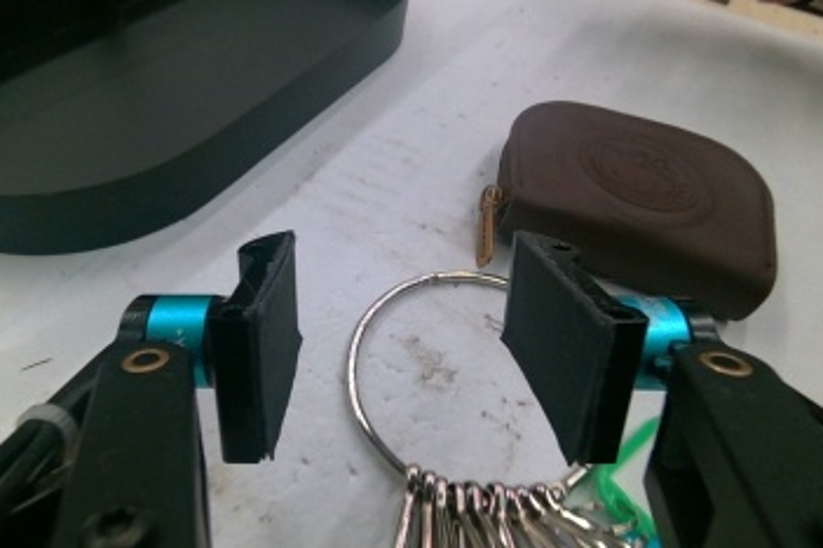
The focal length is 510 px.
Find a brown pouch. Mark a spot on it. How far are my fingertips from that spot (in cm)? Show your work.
Where the fingertips would meet: pixel (402, 300), depth ≈ 11.4 cm
Brown pouch: pixel (620, 183), depth ≈ 19.7 cm
Forward = object depth − fingertip depth = 19.7 − 11.4 = 8.3 cm
Right of the fingertips ≈ 9.2 cm
Down from the fingertips ≈ -4.0 cm
Distance = √(forward² + right² + down²) = √(8.3² + 9.2² + (-4.0)²) = 13.0 cm
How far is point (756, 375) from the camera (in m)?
0.068
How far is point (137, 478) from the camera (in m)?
0.053
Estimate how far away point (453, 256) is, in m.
0.204
